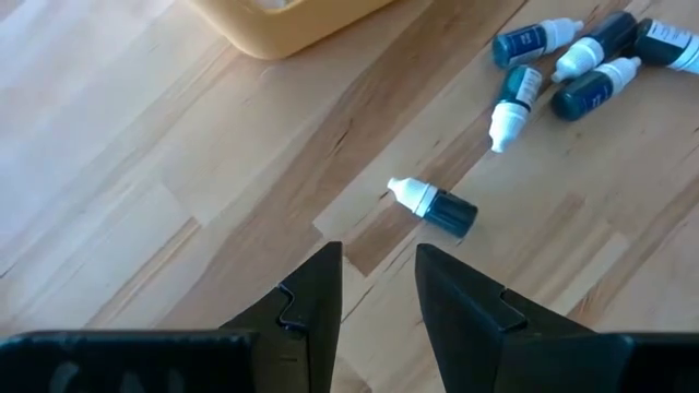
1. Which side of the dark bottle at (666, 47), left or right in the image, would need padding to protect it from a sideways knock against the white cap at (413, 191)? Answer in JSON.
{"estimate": "left"}
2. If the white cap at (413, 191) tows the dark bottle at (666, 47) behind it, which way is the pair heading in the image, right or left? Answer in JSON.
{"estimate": "left"}
